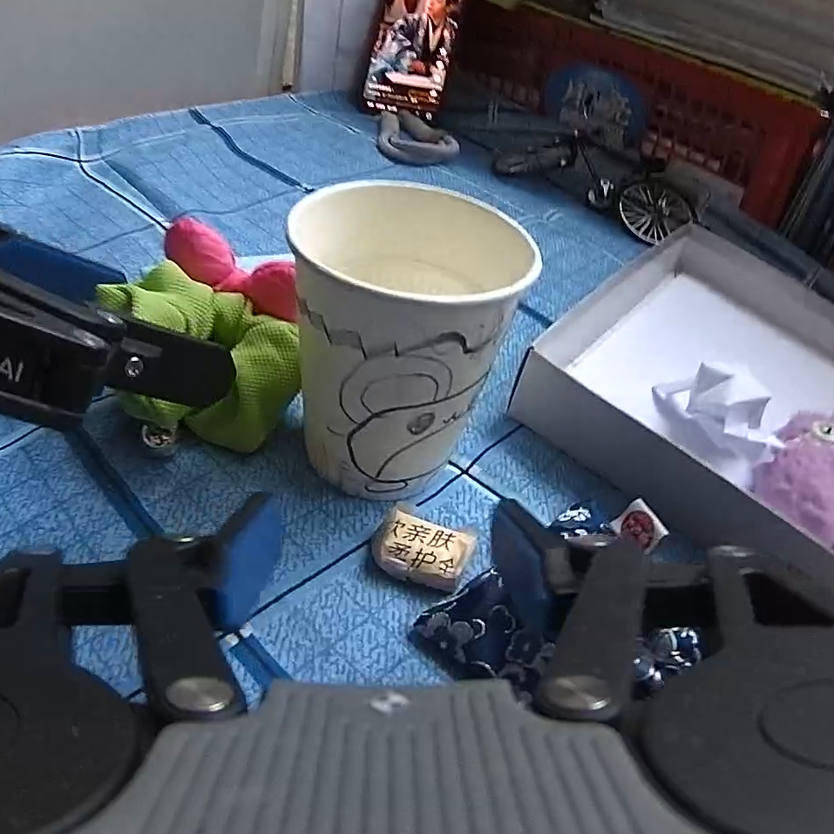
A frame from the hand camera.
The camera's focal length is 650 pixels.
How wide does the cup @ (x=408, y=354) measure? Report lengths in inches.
2.5 inches

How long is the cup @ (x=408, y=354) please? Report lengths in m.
0.104 meters

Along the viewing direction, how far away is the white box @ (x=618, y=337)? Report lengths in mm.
330 millimeters

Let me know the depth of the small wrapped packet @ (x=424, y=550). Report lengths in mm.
198 millimeters

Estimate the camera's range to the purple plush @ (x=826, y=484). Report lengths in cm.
21.7 centimeters

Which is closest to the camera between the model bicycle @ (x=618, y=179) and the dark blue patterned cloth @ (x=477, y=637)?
the dark blue patterned cloth

